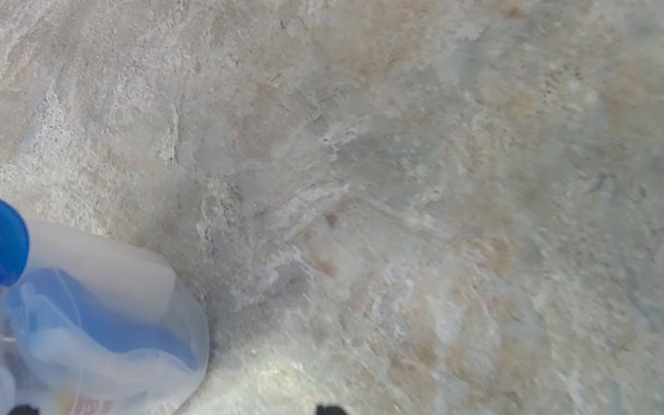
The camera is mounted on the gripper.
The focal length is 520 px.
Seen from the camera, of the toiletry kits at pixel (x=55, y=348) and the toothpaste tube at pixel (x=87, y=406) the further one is the toothpaste tube.
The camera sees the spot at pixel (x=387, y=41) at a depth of 8.5 inches.
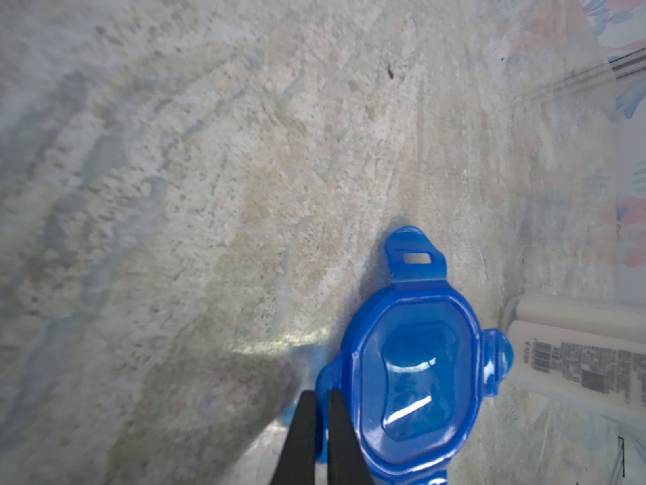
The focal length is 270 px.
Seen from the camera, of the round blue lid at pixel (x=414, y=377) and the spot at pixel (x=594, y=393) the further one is the spot at pixel (x=594, y=393).
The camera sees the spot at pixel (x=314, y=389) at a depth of 4.1 inches.
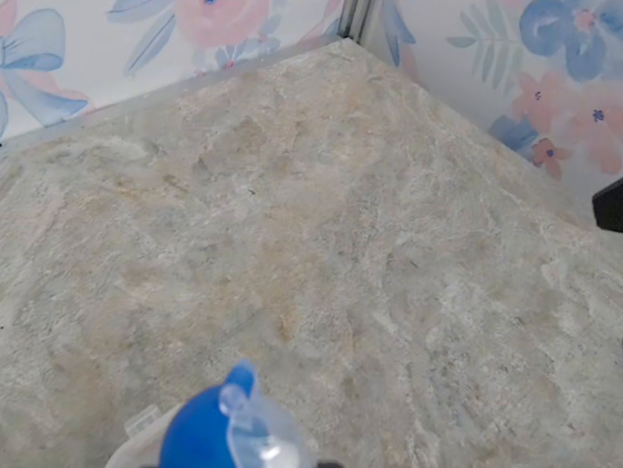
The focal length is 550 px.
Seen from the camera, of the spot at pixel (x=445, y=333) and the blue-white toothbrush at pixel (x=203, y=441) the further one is the spot at pixel (x=445, y=333).
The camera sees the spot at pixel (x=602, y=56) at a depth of 23.9 inches.
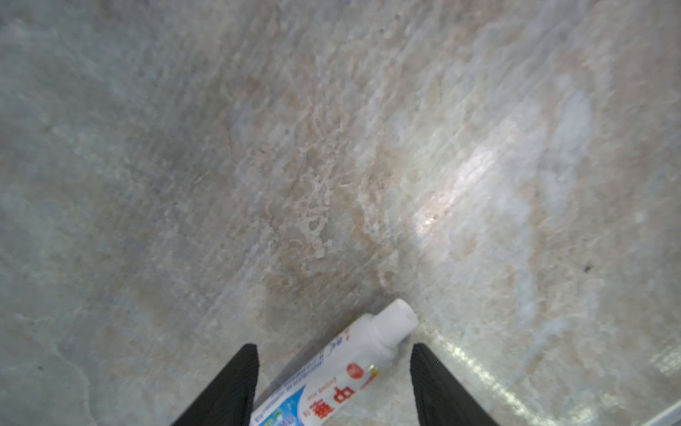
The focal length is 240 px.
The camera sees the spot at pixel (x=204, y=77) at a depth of 3.1 inches.
